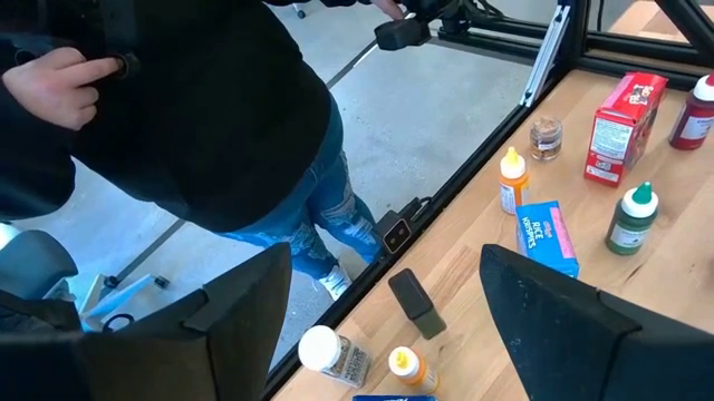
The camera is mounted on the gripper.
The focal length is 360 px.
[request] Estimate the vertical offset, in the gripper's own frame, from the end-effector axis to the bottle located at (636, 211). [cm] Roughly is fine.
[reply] 8 centimetres down
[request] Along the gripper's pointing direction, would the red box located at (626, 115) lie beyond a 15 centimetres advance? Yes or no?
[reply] yes
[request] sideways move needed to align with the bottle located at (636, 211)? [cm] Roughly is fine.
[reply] 27 centimetres right
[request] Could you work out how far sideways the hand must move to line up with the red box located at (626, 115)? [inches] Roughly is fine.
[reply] 11 inches right
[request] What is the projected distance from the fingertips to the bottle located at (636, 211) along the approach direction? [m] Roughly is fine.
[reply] 0.23 metres
